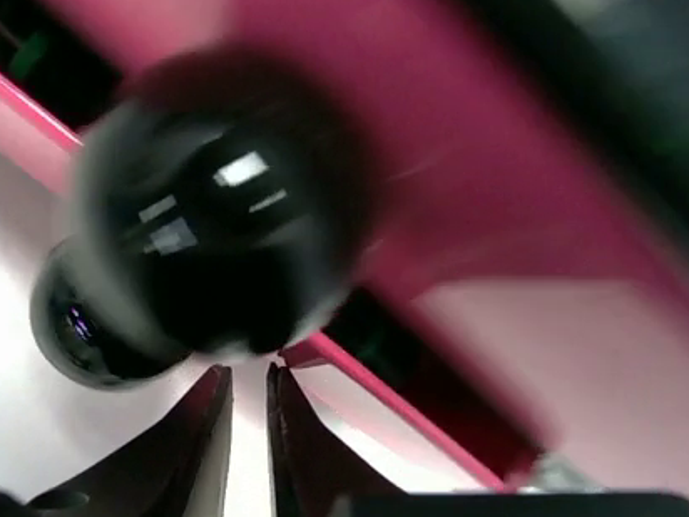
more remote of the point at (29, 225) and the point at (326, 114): point at (29, 225)
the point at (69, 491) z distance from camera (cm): 7
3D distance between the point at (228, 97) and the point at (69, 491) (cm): 5
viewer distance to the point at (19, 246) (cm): 19
